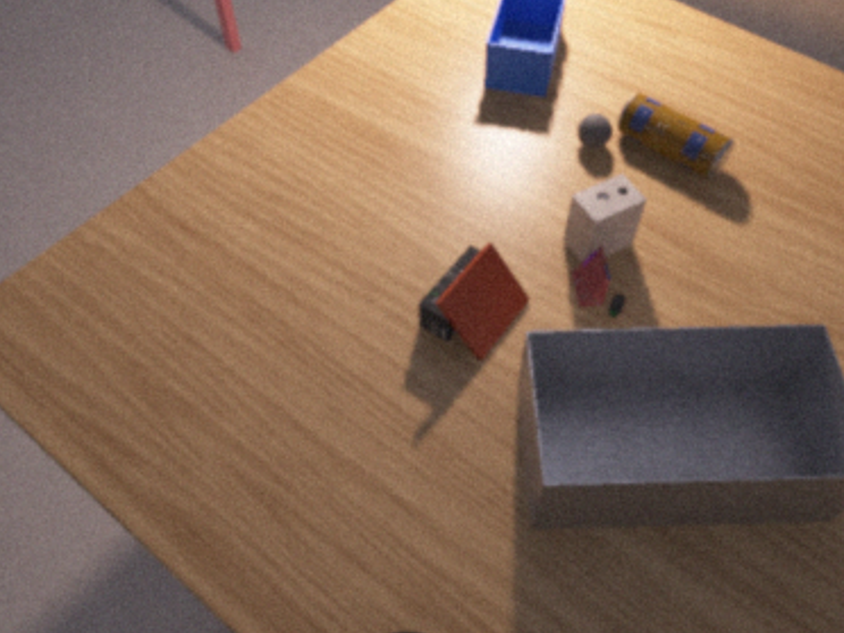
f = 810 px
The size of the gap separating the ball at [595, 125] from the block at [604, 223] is 10.2 cm.
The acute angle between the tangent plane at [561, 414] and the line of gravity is 90 deg.
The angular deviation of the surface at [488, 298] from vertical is 43 deg.
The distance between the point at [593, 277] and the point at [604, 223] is 5.8 cm.
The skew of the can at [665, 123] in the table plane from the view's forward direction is 48 deg.
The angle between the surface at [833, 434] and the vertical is 0 deg.
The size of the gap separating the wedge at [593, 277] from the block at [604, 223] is 0.8 cm.
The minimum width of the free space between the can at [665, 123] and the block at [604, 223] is 11.4 cm.
